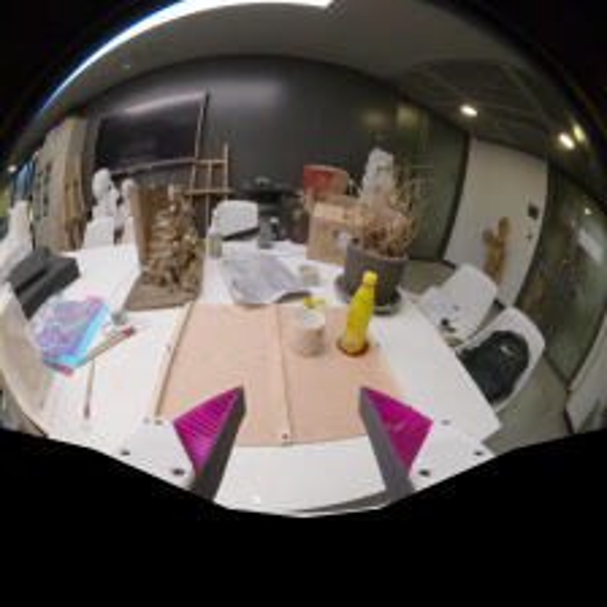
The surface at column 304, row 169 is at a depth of 2.09 m.
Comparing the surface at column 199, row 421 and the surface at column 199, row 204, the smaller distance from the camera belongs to the surface at column 199, row 421.
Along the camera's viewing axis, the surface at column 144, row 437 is 0.08 m out.
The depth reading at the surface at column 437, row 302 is 1.49 m.
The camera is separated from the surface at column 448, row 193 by 3.12 m.
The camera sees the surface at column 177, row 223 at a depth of 0.76 m.
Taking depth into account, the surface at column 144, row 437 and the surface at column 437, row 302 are 1.74 m apart.
